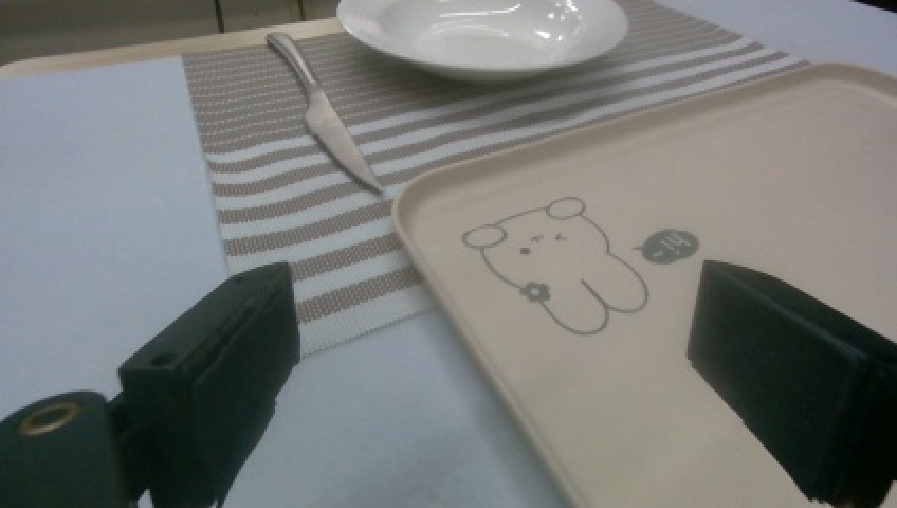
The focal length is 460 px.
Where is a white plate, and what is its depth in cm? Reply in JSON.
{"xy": [474, 39], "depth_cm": 37.1}
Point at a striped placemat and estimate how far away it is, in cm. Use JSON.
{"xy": [301, 216], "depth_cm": 22.1}
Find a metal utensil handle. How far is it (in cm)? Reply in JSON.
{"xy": [278, 39], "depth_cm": 36.2}
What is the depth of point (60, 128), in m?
0.270
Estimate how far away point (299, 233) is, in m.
0.213
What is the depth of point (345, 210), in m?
0.226
